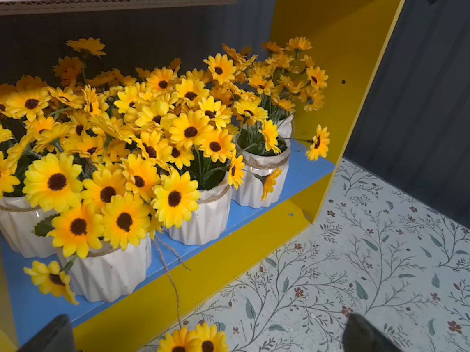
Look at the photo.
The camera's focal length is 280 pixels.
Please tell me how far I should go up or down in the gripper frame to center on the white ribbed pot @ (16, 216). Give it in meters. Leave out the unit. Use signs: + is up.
-0.07
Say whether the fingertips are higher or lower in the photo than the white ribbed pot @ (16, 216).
lower
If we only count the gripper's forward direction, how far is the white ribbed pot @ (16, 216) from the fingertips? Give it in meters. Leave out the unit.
0.16
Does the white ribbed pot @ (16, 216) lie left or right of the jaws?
left
